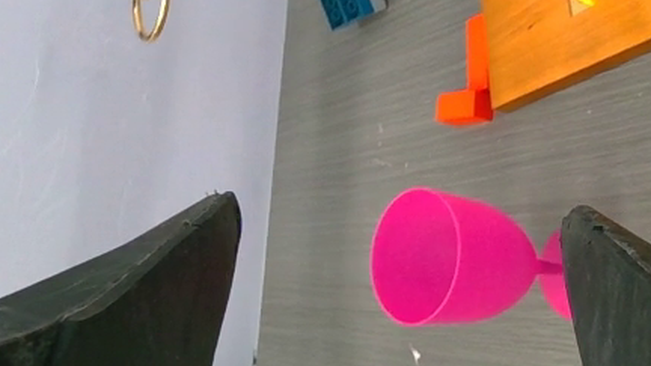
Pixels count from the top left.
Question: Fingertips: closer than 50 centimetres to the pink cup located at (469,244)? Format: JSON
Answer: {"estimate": true}

